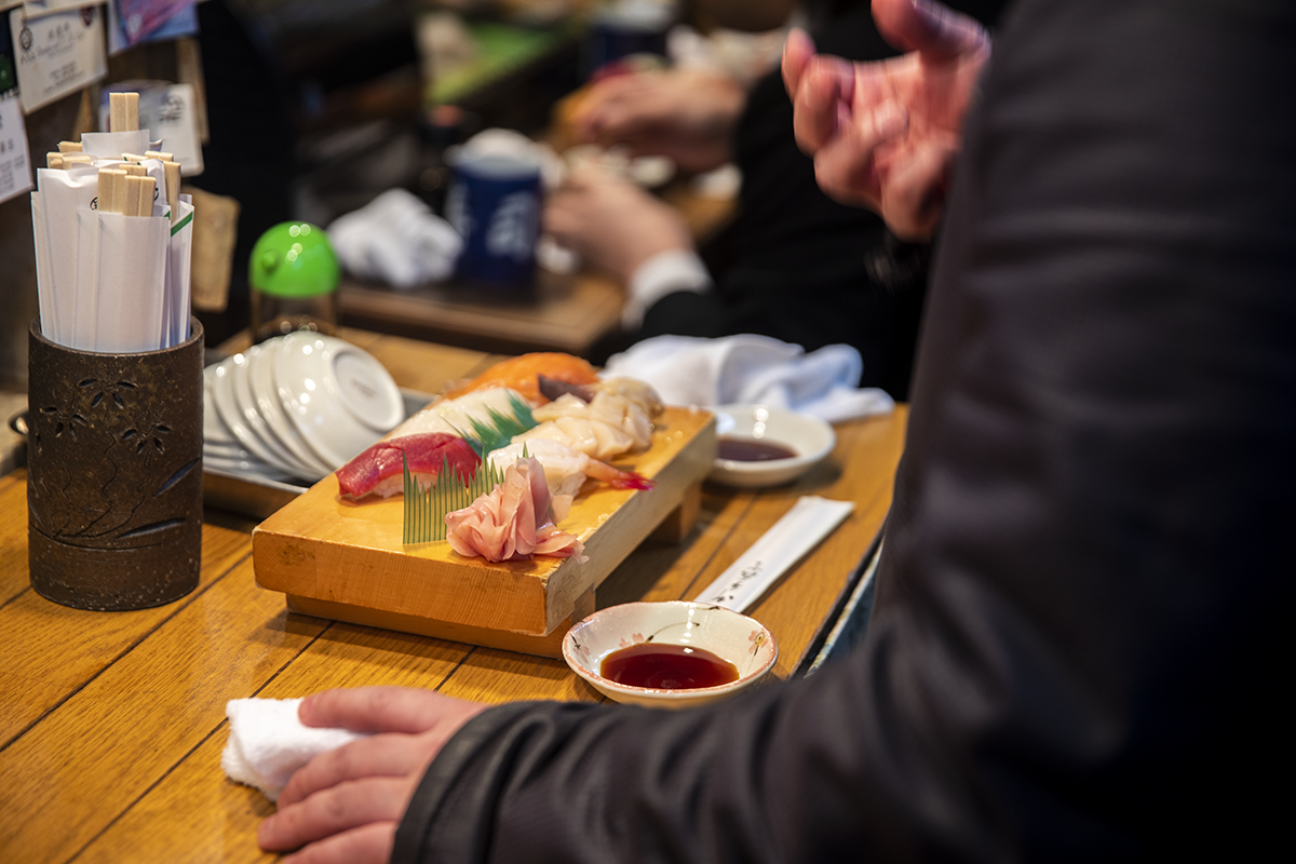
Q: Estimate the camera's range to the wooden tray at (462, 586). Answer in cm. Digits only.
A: 92.0
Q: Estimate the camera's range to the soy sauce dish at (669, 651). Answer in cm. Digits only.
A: 93.5
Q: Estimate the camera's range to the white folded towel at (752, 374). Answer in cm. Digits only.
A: 127.7
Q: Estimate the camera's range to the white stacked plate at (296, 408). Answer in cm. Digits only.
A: 106.0
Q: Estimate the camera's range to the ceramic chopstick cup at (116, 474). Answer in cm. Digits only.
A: 92.3
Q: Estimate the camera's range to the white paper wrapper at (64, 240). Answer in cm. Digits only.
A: 90.2
